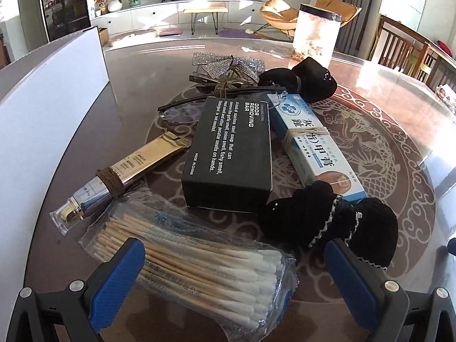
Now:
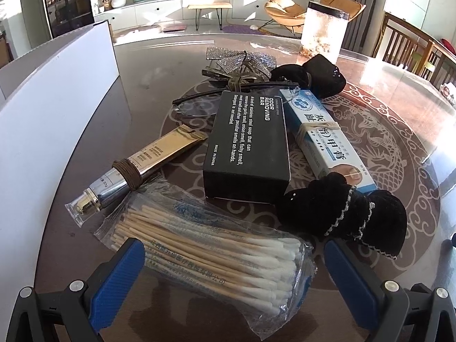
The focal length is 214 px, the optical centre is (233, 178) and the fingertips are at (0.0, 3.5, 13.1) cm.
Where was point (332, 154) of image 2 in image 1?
[320, 161]
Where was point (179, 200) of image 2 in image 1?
[159, 210]
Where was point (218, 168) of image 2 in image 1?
[196, 178]
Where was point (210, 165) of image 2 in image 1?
[188, 174]
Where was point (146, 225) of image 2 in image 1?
[127, 234]
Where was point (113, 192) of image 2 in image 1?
[95, 201]
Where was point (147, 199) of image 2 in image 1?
[128, 208]
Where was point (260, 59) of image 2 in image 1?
[247, 63]
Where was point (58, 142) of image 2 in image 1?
[47, 149]
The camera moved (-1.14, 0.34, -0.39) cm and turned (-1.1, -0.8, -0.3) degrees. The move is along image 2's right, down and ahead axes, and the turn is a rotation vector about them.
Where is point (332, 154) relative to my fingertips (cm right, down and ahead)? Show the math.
Same point in image 1: (320, 161)
Lens distortion: small
Without the rotation = (320, 161) rotated by (1.1, 0.8, 0.3) degrees = (324, 157)
Disparity in x = 324 - 332 = -8 px, too small to triangulate
Depth: about 16.9 cm
Right of the camera: about 8.6 cm
Down from the camera: about -2.0 cm
From the fingertips = (right, down, depth) - fingertips = (8.6, -2.0, 16.9) - (0.0, 3.5, 13.1) = (8.6, -5.5, 3.8) cm
If I closed now, would that point be between the fingertips? no
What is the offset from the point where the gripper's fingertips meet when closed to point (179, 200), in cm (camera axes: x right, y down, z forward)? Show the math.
Same point in image 1: (159, 210)
Lens distortion: too large to triangulate
Depth: about 15.4 cm
Right of the camera = (x - centre x) * depth / focal length = (179 - 233) * 15.4 / 214 = -3.9 cm
Down from the camera = (y - centre y) * depth / focal length = (200 - 178) * 15.4 / 214 = 1.6 cm
From the fingertips = (right, down, depth) - fingertips = (-3.9, 1.6, 15.4) - (0.0, 3.5, 13.1) = (-3.9, -1.9, 2.3) cm
If I closed now, would that point be between the fingertips? no
